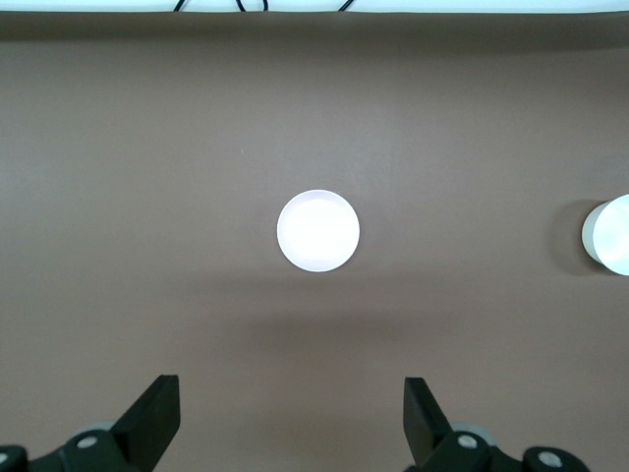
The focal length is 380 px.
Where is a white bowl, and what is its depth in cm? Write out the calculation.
Pixel: (609, 237)
Endpoints: (604, 203), (604, 266)
Size in pixels = 266 - 203 = 63 px
Physical size ≈ 9.3 cm
Distance from the camera = focal length × physical size / size in pixels = 380 × 9.3 / 63 = 56.1 cm
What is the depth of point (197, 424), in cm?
62.5
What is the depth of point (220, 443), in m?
0.626
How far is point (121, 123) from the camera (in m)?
0.588
